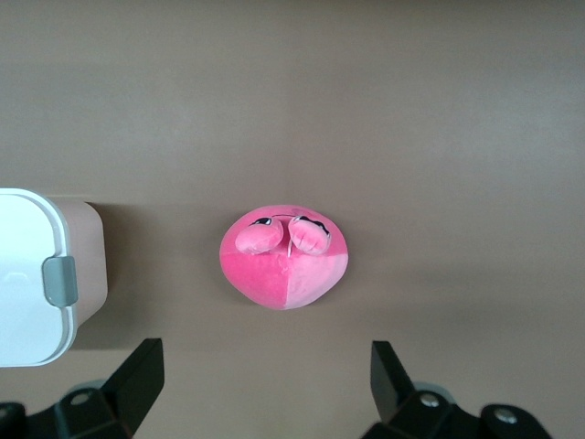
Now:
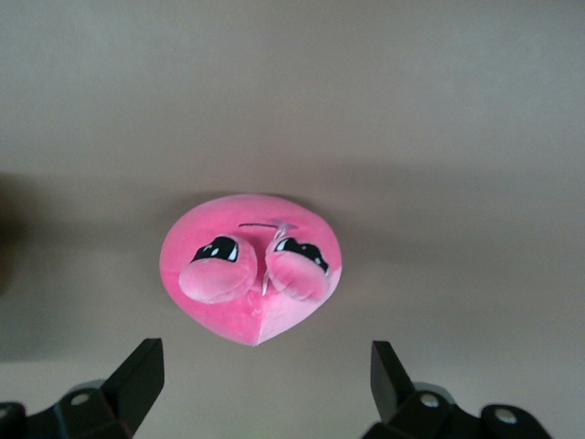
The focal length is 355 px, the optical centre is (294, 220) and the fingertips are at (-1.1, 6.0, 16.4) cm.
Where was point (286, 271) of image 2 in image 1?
[300, 229]
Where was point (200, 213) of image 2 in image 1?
[248, 214]
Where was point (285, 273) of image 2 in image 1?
[299, 230]
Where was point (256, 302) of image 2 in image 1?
[284, 263]
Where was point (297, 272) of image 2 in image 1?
[307, 230]
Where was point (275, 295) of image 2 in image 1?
[297, 258]
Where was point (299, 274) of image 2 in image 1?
[308, 232]
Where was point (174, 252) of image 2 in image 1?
[230, 241]
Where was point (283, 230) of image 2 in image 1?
[301, 215]
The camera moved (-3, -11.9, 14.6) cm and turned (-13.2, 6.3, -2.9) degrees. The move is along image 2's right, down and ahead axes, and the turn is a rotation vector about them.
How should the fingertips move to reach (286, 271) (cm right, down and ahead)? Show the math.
Same point in image 1: (300, 229)
Lens distortion: small
Corrected for the turn = (300, 229) rotated by (13.2, -6.3, 2.9) degrees = (262, 145)
Parallax in y = 145 - 271 = -126 px
Pixels from centre = 145 - 220 = -75 px
Depth = (focal length · move down - pixels from centre · move ahead) / parallax = (355 · (-11.9) - (-75) · 14.6) / (-126) = (-4224.5 - (-1095)) / (-126) = -3129.5 / (-126) = 24.8 cm
Right of the camera = (x - centre x) · depth / focal length = (286 - 294) · 24.8 / 355 = -0.6 cm
Down from the camera = (y - centre y) · depth / focal length = (271 - 220) · 24.8 / 355 = 3.6 cm
From the fingertips = (right, down, depth) - fingertips = (-0.6, 3.6, 24.8) - (-1.1, 6.0, 16.4) = (0.5, -2.4, 8.4) cm
Would closing now pinch that exact spot? no
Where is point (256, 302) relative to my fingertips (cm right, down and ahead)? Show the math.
Same point in image 1: (284, 263)
Lens distortion: small
Corrected for the turn = (284, 263) rotated by (13.2, -6.3, 2.9) degrees = (244, 179)
Parallax in y = 179 - 302 = -123 px
Pixels from centre = 179 - 220 = -41 px
Depth = (focal length · move down - pixels from centre · move ahead) / parallax = (355 · (-11.9) - (-41) · 14.6) / (-123) = (-4224.5 - (-598.6)) / (-123) = -3625.9 / (-123) = 29.5 cm
Right of the camera = (x - centre x) · depth / focal length = (256 - 294) · 29.5 / 355 = -3.2 cm
Down from the camera = (y - centre y) · depth / focal length = (302 - 220) · 29.5 / 355 = 6.8 cm
From the fingertips = (right, down, depth) - fingertips = (-3.2, 6.8, 29.5) - (-1.1, 6.0, 16.4) = (-2.1, 0.8, 13.1) cm
Would closing now pinch that exact spot? no
